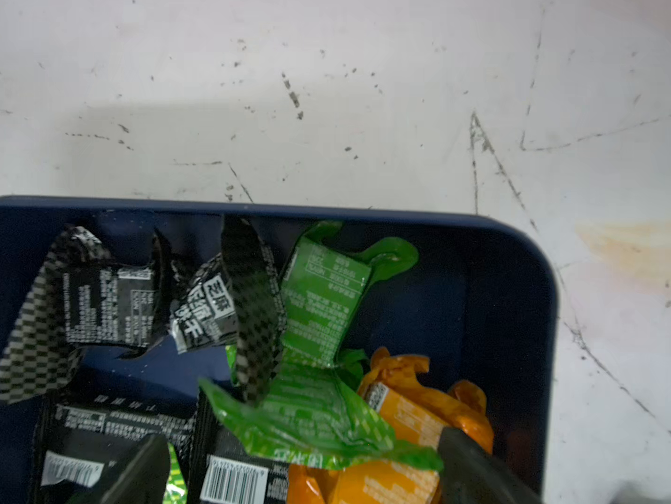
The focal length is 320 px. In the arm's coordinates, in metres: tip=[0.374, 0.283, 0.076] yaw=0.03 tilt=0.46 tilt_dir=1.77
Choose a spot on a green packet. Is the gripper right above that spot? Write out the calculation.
Green packet: at (312, 425)
Spot straight below the gripper: (302, 448)
Gap right in the picture ≈ 0.003 m
Gap up in the picture ≈ 0.004 m
Picture right, in the arm's axes = (cos(yaw), sin(yaw)) = (cos(0.03), sin(0.03)) = (1.000, 0.030)
Picture up, in the arm's axes = (-sin(yaw), cos(yaw)) = (-0.030, 1.000)
Move = gap right * picture right + gap up * picture up = 0.003 * (1.000, 0.030) + 0.004 * (-0.030, 1.000) = (0.003, 0.004) m
Target = tip + move = (0.374, 0.283) + (0.003, 0.004) = (0.377, 0.287) m
Length of the move = sqrt(0.003^2 + 0.004^2) = 0.005 m
Lined up (within 0.02 m)? 0.005 < 0.02, so yes
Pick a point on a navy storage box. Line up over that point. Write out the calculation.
Navy storage box: at (468, 310)
Spot straight below the gripper: (302, 448)
Gap right in the picture ≈ 0.070 m
Gap up in the picture ≈ 0.034 m
Picture right, in the arm's axes = (cos(yaw), sin(yaw)) = (cos(0.03), sin(0.03)) = (1.000, 0.030)
Picture up, in the arm's axes = (-sin(yaw), cos(yaw)) = (-0.030, 1.000)
Move = gap right * picture right + gap up * picture up = 0.070 * (1.000, 0.030) + 0.034 * (-0.030, 1.000) = (0.069, 0.036) m
Target = tip + move = (0.374, 0.283) + (0.069, 0.036) = (0.443, 0.319) m
Length of the move = sqrt(0.069^2 + 0.036^2) = 0.078 m
Lined up to begin with (within 0.02 m)? 0.078 >= 0.02, so no
